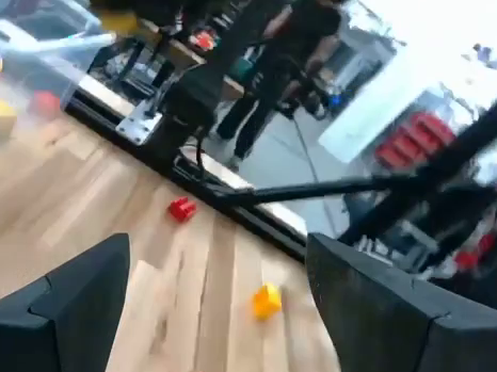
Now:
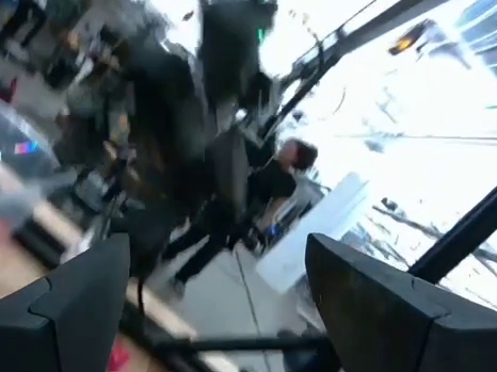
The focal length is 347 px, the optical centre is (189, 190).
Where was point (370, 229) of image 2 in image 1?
[453, 87]
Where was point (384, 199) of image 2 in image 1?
[476, 46]
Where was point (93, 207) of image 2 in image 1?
[146, 92]
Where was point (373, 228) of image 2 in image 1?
[458, 85]
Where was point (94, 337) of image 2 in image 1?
on the gripper
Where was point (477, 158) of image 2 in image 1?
out of view
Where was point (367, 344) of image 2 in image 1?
on the gripper
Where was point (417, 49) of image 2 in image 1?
out of view
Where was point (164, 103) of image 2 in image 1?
moved
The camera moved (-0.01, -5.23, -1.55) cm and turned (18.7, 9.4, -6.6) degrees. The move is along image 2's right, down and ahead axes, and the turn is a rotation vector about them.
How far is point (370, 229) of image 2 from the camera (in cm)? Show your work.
In image 1: (453, 87)
Lens distortion: small
Without the rotation = (453, 87) rotated by (-18.7, -9.4, 6.6) degrees = (370, 231)
Disparity in y = 231 − 229 = 2 px, too small to triangulate
Estimated depth ≈ 480.4 cm
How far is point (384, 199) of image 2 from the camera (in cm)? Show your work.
In image 1: (476, 46)
Lens distortion: small
Without the rotation = (476, 46) rotated by (-18.7, -9.4, 6.6) degrees = (384, 200)
Disparity in y = 200 − 199 = 1 px, too small to triangulate
Estimated depth ≈ 476.2 cm
